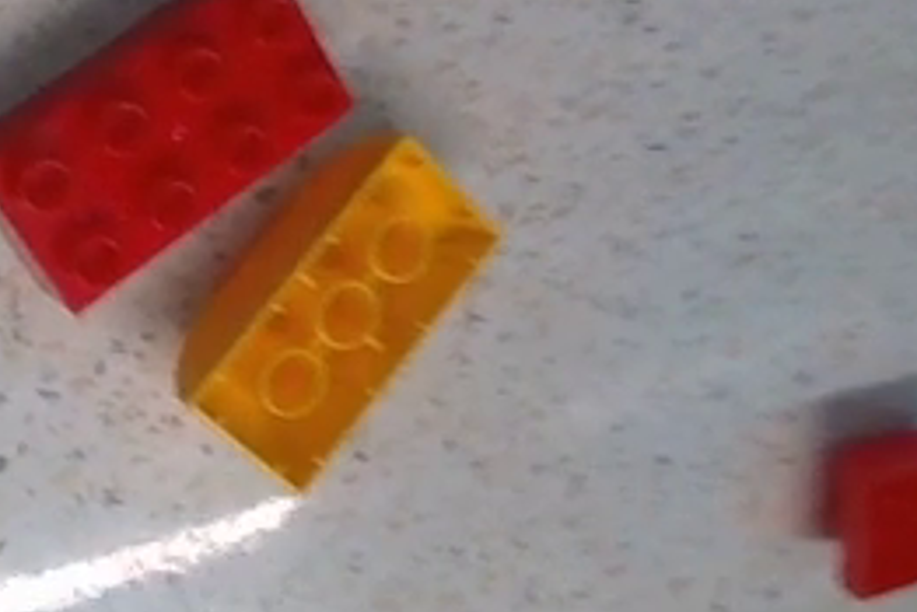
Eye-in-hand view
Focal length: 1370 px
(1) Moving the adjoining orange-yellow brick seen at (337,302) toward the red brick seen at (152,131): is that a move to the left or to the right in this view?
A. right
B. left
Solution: B
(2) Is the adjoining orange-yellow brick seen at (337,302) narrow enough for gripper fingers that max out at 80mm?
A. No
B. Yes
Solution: B
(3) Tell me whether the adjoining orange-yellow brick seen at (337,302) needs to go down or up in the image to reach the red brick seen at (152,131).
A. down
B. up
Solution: B
